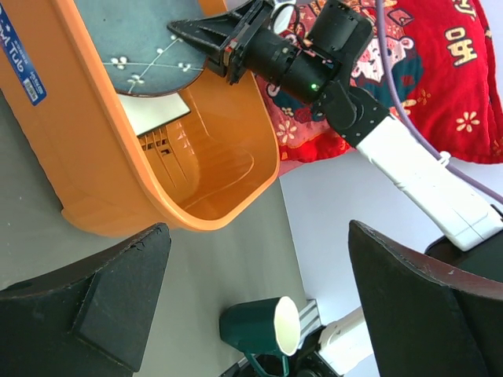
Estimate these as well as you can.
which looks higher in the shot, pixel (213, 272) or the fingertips In the shot, the fingertips appear higher than pixel (213, 272).
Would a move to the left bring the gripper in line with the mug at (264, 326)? no
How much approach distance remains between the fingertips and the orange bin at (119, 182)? Approx. 3.3 inches.
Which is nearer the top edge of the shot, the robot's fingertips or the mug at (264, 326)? The robot's fingertips are closer to the top edge than the mug at (264, 326).
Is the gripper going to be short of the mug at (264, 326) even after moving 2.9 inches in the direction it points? no
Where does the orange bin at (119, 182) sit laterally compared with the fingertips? It comes to 4.5 inches left.
